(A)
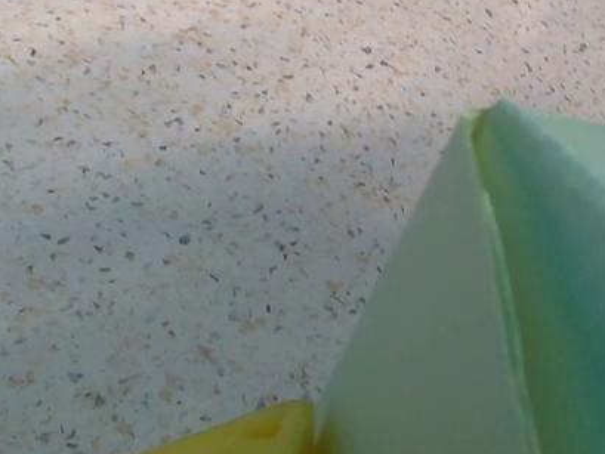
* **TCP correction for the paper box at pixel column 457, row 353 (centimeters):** right by 1, up by 3
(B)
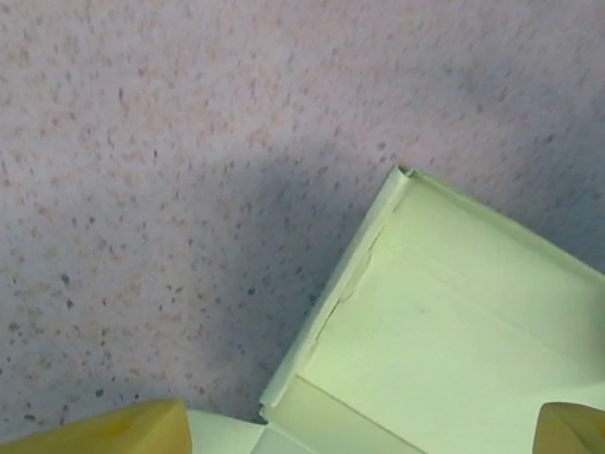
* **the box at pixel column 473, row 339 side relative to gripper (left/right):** right
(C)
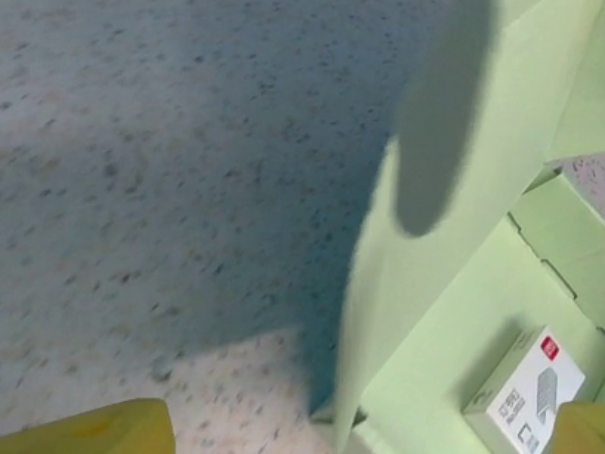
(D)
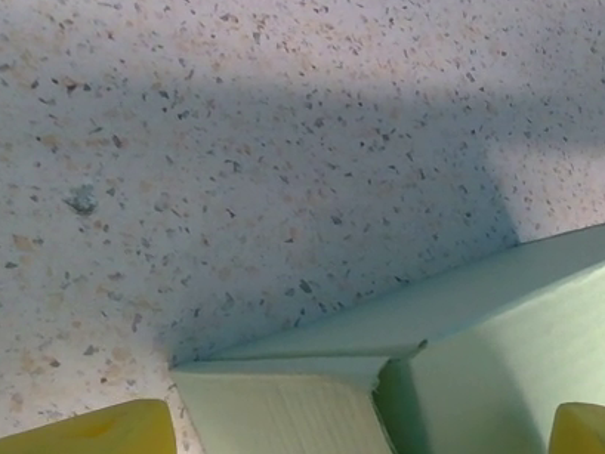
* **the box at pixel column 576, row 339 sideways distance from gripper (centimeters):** right by 4
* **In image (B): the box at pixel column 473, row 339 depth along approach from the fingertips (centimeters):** 11
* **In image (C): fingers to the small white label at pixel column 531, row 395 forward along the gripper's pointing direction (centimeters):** 11
